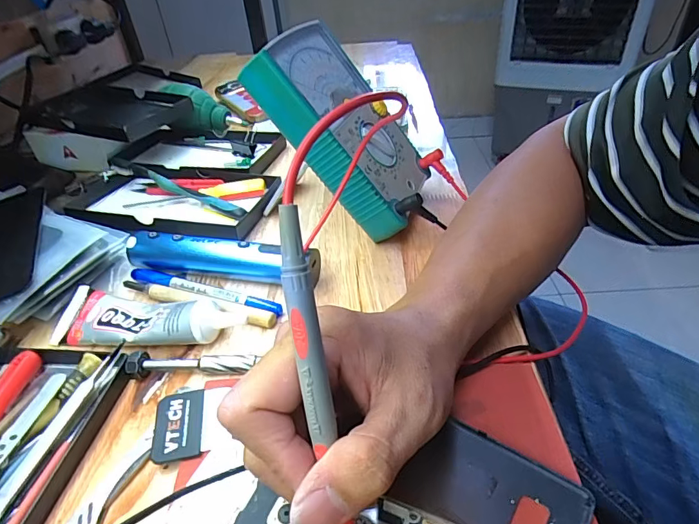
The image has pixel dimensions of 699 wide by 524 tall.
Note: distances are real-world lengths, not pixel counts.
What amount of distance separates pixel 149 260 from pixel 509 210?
27.6cm

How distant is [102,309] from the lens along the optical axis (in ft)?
1.024

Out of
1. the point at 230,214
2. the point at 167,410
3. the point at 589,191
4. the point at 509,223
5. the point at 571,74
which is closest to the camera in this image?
the point at 167,410

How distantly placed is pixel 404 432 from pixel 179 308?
0.637 feet

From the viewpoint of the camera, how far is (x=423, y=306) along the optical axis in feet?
0.769

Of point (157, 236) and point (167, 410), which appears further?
point (157, 236)

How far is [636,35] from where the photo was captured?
5.373 feet

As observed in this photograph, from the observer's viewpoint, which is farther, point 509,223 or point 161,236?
point 161,236

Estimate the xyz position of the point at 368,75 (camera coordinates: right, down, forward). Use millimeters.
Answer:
(86, -821, 1973)

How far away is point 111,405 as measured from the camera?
0.265 meters

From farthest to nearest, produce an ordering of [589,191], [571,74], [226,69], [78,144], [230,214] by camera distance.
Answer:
[571,74]
[226,69]
[78,144]
[230,214]
[589,191]

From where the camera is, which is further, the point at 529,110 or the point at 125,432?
the point at 529,110

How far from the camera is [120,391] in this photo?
26.9 cm

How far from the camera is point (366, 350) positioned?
171 millimetres

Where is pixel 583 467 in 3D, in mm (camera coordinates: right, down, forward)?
(223, 196, 414)

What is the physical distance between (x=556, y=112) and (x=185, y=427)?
188.2 centimetres

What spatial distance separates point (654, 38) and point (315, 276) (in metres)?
2.130

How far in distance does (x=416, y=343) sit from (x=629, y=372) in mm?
357

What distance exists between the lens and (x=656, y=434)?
39.6cm

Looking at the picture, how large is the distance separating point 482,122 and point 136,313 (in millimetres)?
2234

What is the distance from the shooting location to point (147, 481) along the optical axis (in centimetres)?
22.8

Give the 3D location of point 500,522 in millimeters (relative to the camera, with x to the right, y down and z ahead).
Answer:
(67, 116, 193)

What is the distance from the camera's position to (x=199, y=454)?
0.745 ft
